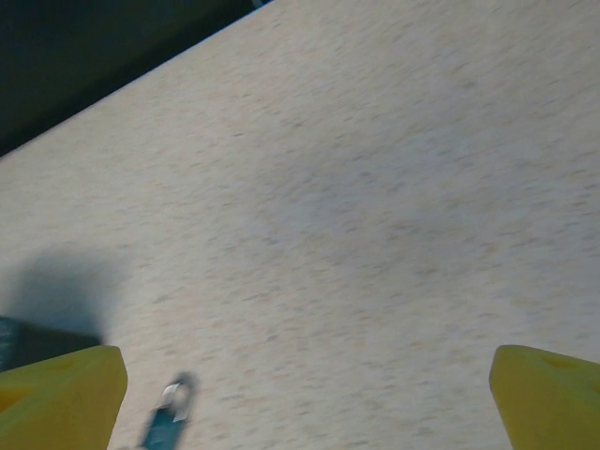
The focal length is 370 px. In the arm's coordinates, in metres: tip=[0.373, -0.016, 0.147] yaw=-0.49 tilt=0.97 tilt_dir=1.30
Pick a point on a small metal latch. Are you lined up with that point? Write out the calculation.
Small metal latch: at (167, 424)
Spot straight below the gripper: (380, 394)
Gap right in the picture ≈ -0.145 m
Gap up in the picture ≈ -0.016 m
Picture right, in the arm's axes = (cos(yaw), sin(yaw)) = (cos(-0.49), sin(-0.49)) = (0.882, -0.471)
Picture up, in the arm's axes = (-sin(yaw), cos(yaw)) = (0.471, 0.882)
Move = gap right × picture right + gap up × picture up = -0.145 × (0.882, -0.471) + (-0.016) × (0.471, 0.882) = (-0.135, 0.054) m
Goal = tip + move = (0.373, -0.016) + (-0.135, 0.054) = (0.238, 0.038) m
Length of the move = √((-0.135)² + 0.054²) = 0.145 m
Lined up (within 0.02 m)? 0.145 ≥ 0.02, so no
